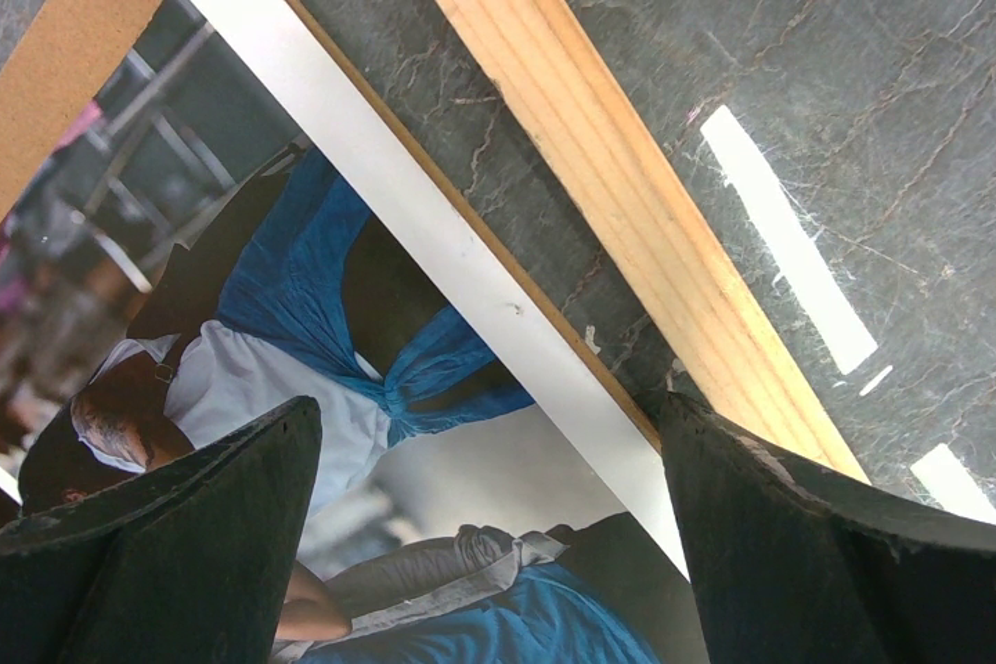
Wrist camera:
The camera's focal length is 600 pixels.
[INFO] the brown cardboard board @ [25, 139] depth along approach from the gripper tips: 2.1 in.
[INFO] left/right shift for the brown cardboard board @ [25, 139]: 4.6 in left.
